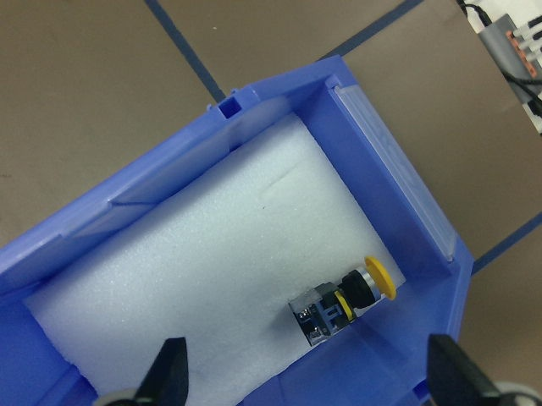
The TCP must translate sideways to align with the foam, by 0.066 m to the left.
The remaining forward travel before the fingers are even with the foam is 0.153 m.
